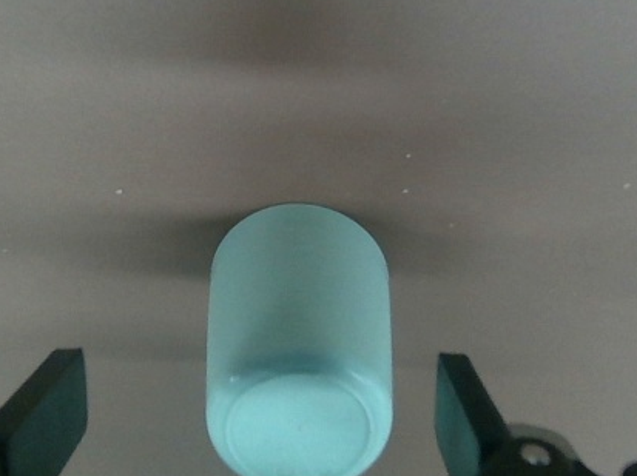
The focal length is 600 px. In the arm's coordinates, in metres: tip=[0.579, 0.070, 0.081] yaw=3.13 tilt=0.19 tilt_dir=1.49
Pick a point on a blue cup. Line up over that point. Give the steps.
Blue cup: pixel (299, 308)
Going straight down, the gripper lands at: (271, 318)
Offset right in the picture ~ 0.009 m
Offset up in the picture ~ 0.000 m
Picture right, in the arm's axes = (cos(yaw), sin(yaw)) = (cos(3.13), sin(3.13)) = (-1.000, 0.012)
Picture up, in the arm's axes = (-sin(yaw), cos(yaw)) = (-0.012, -1.000)
Move = offset right * picture right + offset up * picture up = 0.009 * (-1.000, 0.012) + 0.000 * (-0.012, -1.000) = (-0.009, 0.000) m
New position = tip + move = (0.579, 0.070) + (-0.009, 0.000) = (0.570, 0.070) m
Distance to move = sqrt((-0.009)**2 + 0.000**2) = 0.009 m
Lined up before the move (within 0.02 m)? 0.009 < 0.02, so yes
